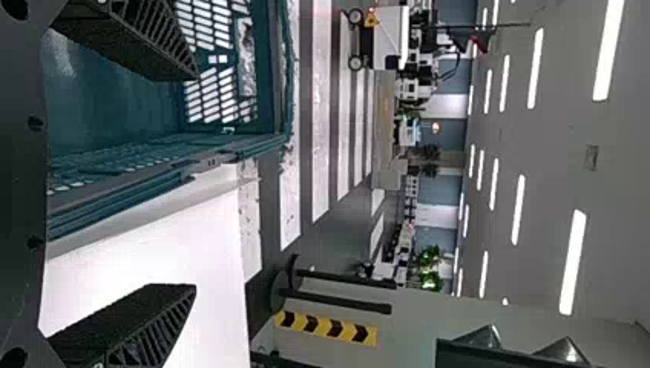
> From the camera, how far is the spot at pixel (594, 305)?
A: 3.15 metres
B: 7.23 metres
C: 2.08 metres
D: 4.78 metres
A
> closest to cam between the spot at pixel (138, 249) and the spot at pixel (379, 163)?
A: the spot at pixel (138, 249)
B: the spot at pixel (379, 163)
A
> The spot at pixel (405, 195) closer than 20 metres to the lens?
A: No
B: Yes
B
